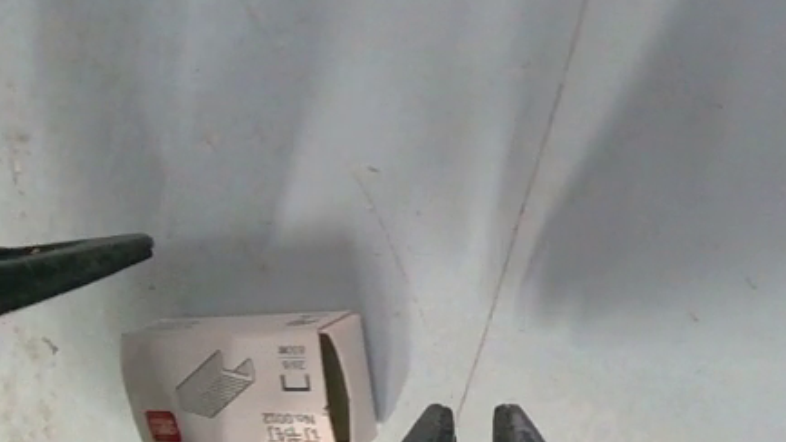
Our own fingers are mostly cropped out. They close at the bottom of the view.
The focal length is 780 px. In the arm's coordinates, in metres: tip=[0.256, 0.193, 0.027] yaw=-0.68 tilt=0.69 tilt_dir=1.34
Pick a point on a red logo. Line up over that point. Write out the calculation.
Red logo: at (160, 421)
Spot straight below the gripper: (505, 384)
Gap right in the picture ≈ -0.079 m
Gap up in the picture ≈ -0.012 m
Picture right, in the arm's axes = (cos(yaw), sin(yaw)) = (cos(-0.68), sin(-0.68)) = (0.778, -0.629)
Picture up, in the arm's axes = (-sin(yaw), cos(yaw)) = (0.629, 0.778)
Move = gap right * picture right + gap up * picture up = -0.079 * (0.778, -0.629) + (-0.012) * (0.629, 0.778) = (-0.069, 0.040) m
Target = tip + move = (0.256, 0.193) + (-0.069, 0.040) = (0.187, 0.233) m
Distance to move = sqrt((-0.069)^2 + 0.040^2) = 0.080 m
Lined up already (within 0.02 m)? 0.080 >= 0.02, so no
